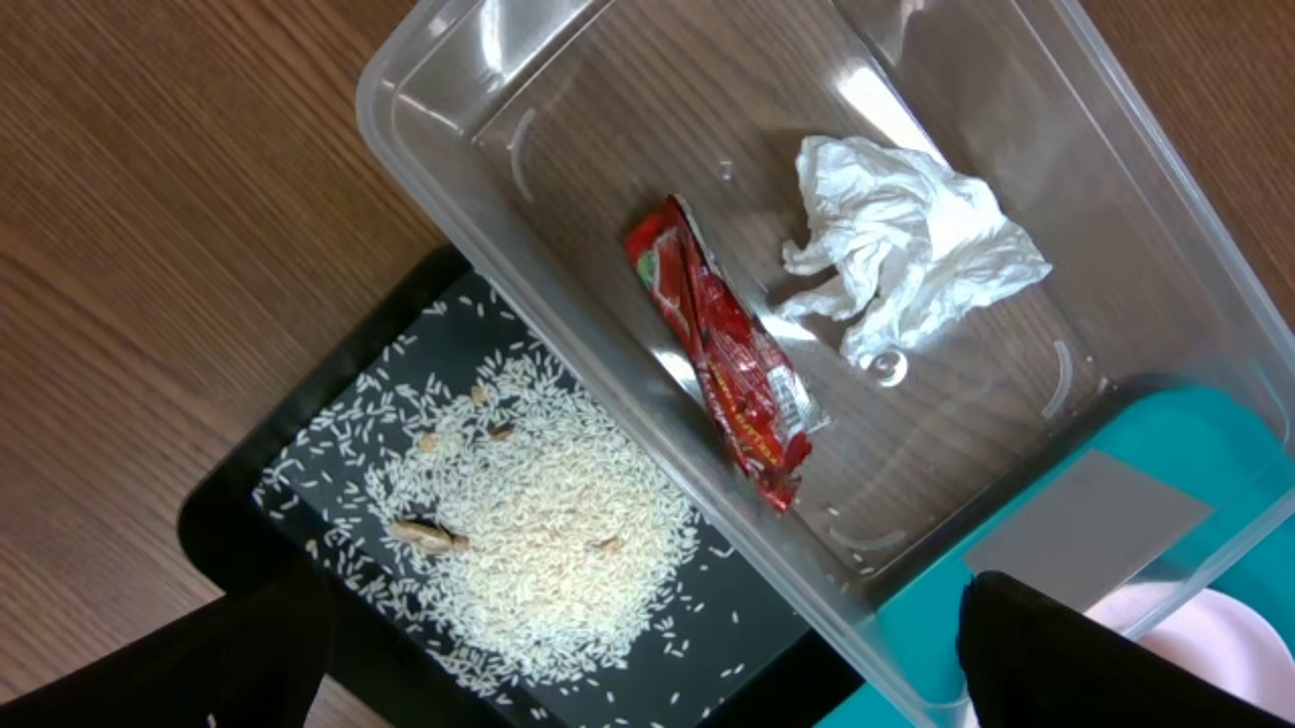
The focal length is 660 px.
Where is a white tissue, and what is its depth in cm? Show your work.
Pixel: (919, 241)
Opposite edges: (902, 348), (932, 161)
Size in pixels = √((932 − 902)² + (348 − 161)²) = 189 px
Physical size ≈ 7.7 cm
Depth = focal length × physical size ÷ size in pixels = 660 × 7.7 ÷ 189 = 26.9 cm
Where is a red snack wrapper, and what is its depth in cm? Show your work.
Pixel: (761, 407)
Opposite edges: (652, 215), (794, 467)
Size in pixels = √((794 − 652)² + (467 − 215)²) = 289 px
Physical size ≈ 12.8 cm
Depth = focal length × physical size ÷ size in pixels = 660 × 12.8 ÷ 289 = 29.2 cm
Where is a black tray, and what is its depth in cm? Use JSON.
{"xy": [239, 547], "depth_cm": 29.5}
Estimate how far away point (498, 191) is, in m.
0.283
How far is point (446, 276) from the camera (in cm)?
28.9
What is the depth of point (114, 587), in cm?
31.3
